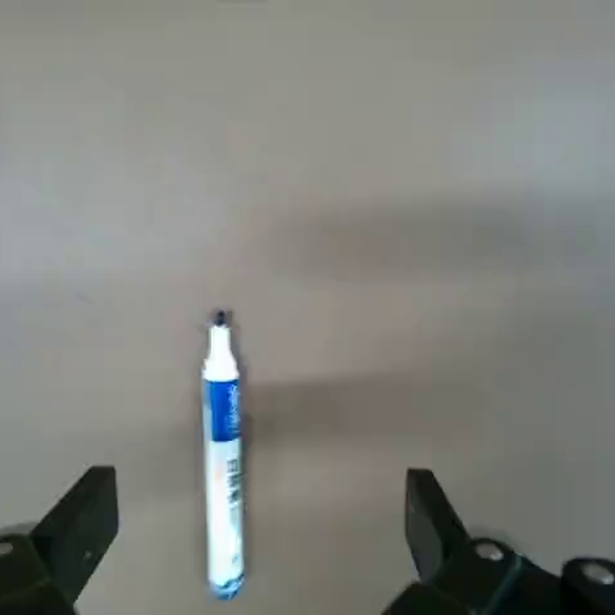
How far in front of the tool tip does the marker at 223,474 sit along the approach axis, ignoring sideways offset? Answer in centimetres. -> 7.5
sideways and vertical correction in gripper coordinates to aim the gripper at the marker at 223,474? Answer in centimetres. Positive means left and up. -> (2.5, -3.5)
